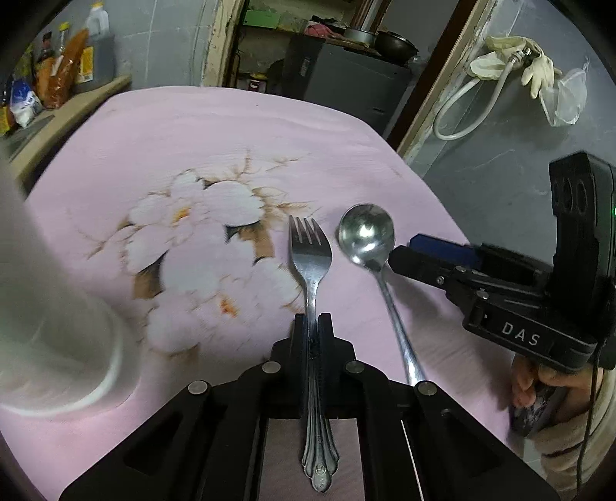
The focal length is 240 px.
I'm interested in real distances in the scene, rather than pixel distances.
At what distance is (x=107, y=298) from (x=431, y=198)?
318mm

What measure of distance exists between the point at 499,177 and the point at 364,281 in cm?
72.4

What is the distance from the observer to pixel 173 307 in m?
0.10

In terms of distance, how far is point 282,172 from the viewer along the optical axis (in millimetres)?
198

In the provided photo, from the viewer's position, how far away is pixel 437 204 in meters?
0.25

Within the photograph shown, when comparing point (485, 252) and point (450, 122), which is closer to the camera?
point (485, 252)

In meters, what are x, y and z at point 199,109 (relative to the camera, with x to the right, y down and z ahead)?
(-0.136, -0.186, 0.225)

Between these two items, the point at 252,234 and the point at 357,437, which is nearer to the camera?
the point at 357,437

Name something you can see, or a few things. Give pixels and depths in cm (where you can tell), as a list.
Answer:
- white cylindrical holder [50,328]
- steel fork [311,266]: 14.0 cm
- steel spoon [368,237]: 15.6 cm
- pink flowered cloth [216,154]: 18.6 cm

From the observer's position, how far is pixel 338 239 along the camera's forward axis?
17.1 cm

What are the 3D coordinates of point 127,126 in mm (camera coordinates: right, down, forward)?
(-209, -154, 178)

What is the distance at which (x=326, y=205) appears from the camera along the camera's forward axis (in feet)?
0.62

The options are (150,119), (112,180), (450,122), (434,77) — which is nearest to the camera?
(112,180)

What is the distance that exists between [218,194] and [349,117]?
31.0 centimetres

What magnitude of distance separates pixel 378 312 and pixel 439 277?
4.7cm

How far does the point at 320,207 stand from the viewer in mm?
185

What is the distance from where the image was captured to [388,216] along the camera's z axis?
0.16 m

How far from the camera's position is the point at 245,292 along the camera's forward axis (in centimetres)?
12.5
